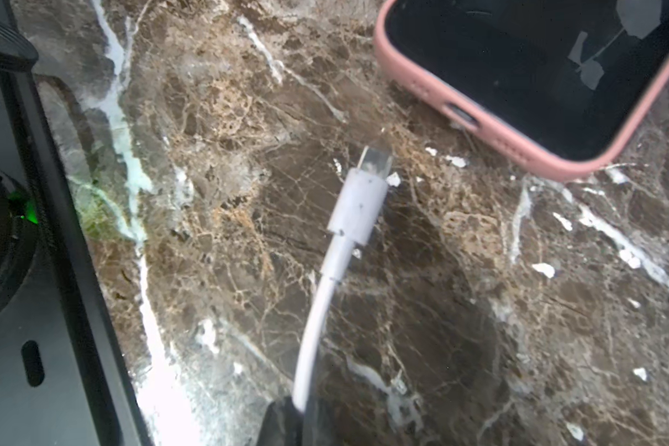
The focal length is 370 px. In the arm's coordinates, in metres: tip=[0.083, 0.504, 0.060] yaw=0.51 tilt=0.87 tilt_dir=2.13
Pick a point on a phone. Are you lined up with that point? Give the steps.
Phone: pixel (543, 6)
Going straight down, the gripper lands at: (301, 401)
Offset right in the picture ≈ 0.070 m
Offset up in the picture ≈ 0.099 m
Picture right, in the arm's axes = (cos(yaw), sin(yaw)) = (cos(0.51), sin(0.51)) = (0.873, 0.488)
Picture up, in the arm's axes = (-sin(yaw), cos(yaw)) = (-0.488, 0.873)
Move = offset right · picture right + offset up · picture up = 0.070 · (0.873, 0.488) + 0.099 · (-0.488, 0.873) = (0.013, 0.121) m
New position = tip + move = (0.083, 0.504) + (0.013, 0.121) = (0.096, 0.625) m
Length of the move = √(0.013² + 0.121²) = 0.122 m
Lined up (within 0.02 m)? 0.122 ≥ 0.02, so no
